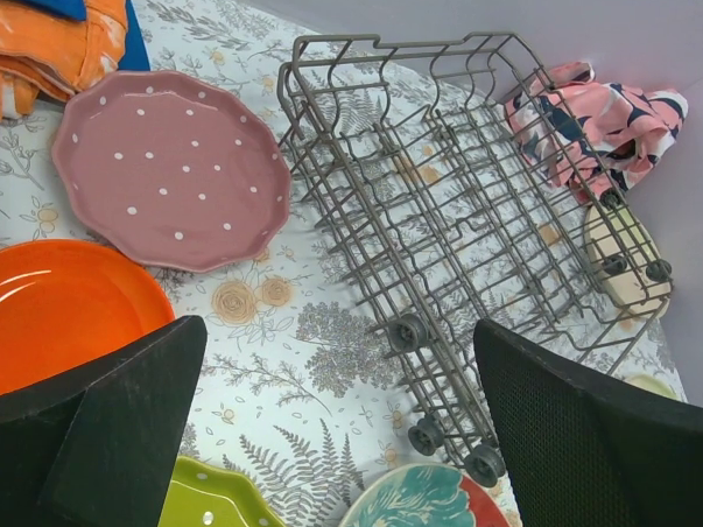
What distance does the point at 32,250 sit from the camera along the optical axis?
1.015ft

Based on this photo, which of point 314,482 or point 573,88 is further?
point 573,88

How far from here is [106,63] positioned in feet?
1.213

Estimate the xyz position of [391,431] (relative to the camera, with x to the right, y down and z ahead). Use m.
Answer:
(0.037, 0.157, 0.425)

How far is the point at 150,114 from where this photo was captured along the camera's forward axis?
40.4 centimetres

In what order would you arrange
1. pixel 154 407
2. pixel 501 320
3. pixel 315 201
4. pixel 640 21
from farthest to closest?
pixel 640 21
pixel 501 320
pixel 315 201
pixel 154 407

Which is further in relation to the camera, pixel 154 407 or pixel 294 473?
pixel 294 473

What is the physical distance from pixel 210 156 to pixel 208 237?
8.2 cm

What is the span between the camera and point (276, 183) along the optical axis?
1.444 ft

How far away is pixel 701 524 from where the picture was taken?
0.058 metres

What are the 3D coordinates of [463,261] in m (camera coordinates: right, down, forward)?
(0.137, -0.002, 0.563)

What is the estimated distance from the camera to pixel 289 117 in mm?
416

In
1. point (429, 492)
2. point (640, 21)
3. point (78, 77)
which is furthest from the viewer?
point (640, 21)

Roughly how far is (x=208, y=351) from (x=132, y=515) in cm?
27.6

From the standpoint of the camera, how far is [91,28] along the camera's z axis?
1.190ft

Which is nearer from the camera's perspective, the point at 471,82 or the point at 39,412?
the point at 39,412

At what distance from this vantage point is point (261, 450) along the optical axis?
1.175ft

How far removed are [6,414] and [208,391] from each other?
0.301m

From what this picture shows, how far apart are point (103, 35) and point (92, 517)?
0.402 m

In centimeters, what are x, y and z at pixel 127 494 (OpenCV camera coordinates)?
(-4.8, 5.0, 9.6)

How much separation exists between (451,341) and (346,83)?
0.340m

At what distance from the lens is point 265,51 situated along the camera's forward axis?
52.3 cm

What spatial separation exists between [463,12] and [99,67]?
1.563 feet
